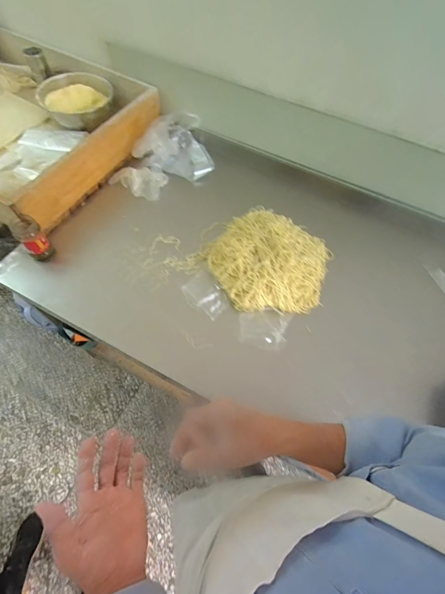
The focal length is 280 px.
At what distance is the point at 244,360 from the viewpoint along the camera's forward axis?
71.0 cm

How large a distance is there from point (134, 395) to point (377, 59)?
5.073 ft

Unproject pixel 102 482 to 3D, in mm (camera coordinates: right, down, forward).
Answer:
(-152, 237, 357)

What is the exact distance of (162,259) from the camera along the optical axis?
2.682ft

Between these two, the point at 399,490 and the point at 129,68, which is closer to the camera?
the point at 399,490

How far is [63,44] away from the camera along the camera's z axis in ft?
3.383

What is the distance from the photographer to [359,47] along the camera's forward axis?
820 mm

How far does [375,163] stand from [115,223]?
2.785 feet

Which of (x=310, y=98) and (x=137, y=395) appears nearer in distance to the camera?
(x=310, y=98)

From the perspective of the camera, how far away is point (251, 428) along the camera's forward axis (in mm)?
315

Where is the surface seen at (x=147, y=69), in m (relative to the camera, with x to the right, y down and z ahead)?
(-0.262, -0.791, 0.972)

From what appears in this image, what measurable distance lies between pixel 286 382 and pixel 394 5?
95.3 cm

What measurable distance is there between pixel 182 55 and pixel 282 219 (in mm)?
614

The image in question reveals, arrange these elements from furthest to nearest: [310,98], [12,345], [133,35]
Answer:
[12,345], [310,98], [133,35]

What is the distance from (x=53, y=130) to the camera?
3.153ft

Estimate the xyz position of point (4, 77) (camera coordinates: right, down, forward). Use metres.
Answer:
(-0.856, -0.861, 1.098)

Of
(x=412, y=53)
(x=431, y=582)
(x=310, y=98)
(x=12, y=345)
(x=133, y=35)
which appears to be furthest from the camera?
(x=12, y=345)

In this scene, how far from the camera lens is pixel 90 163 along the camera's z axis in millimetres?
851

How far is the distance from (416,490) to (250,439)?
15.3cm

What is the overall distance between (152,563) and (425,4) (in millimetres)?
1827

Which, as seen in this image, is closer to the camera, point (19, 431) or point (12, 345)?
point (19, 431)

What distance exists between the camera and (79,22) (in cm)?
95.4

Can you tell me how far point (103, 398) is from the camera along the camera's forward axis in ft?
4.400
